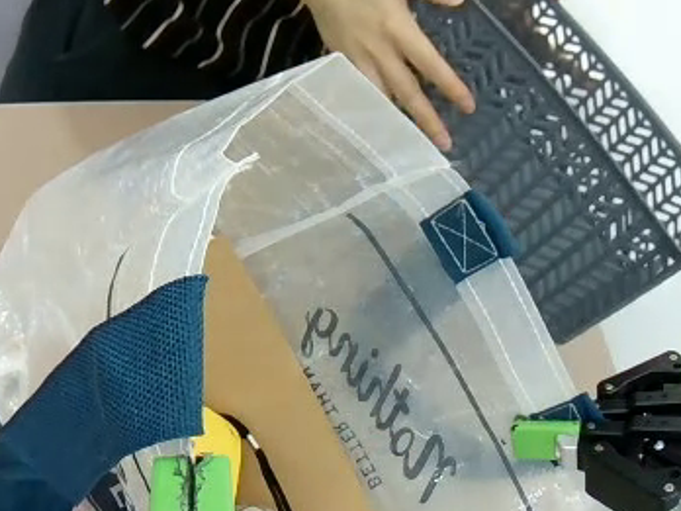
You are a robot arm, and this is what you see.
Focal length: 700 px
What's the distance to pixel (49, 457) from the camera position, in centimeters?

About 13.9 centimetres

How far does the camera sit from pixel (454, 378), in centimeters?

About 31.3 centimetres

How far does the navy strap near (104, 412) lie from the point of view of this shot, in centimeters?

About 13.6 centimetres

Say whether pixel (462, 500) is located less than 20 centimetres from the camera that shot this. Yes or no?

No

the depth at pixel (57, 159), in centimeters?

About 46.3 centimetres

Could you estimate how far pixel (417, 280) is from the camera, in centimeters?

About 30.9 centimetres

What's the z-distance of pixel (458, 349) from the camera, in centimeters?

About 31.1 centimetres

